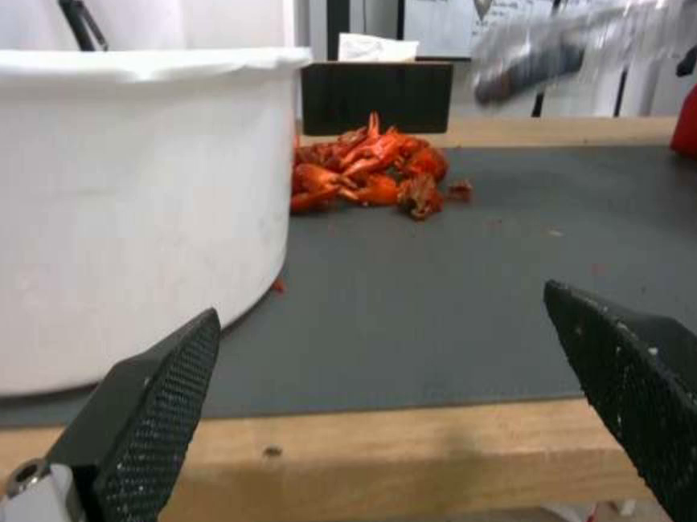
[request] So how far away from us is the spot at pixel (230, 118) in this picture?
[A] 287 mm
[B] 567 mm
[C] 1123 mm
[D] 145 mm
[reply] D
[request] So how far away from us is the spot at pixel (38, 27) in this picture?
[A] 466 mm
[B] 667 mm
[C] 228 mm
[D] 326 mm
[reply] B
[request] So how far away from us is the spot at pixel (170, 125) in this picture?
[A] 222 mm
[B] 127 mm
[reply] B
